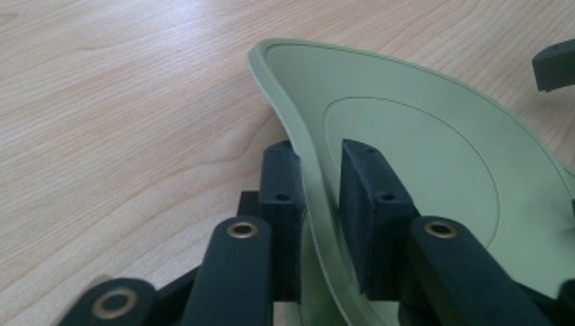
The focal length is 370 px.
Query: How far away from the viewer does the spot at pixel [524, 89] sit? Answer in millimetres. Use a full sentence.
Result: The spot at pixel [524, 89] sits 224 millimetres from the camera.
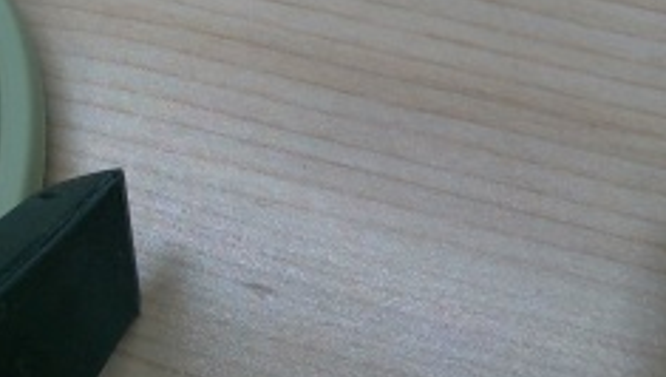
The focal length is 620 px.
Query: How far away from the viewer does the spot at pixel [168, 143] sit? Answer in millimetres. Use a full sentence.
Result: The spot at pixel [168, 143] sits 111 millimetres from the camera.
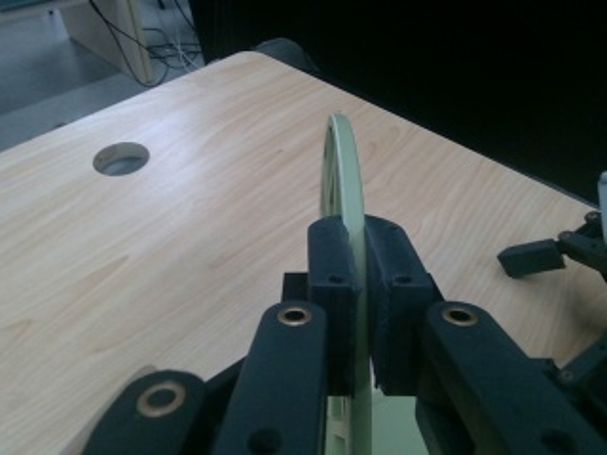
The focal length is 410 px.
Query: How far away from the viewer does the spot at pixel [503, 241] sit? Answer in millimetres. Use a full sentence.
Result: The spot at pixel [503, 241] sits 335 millimetres from the camera.
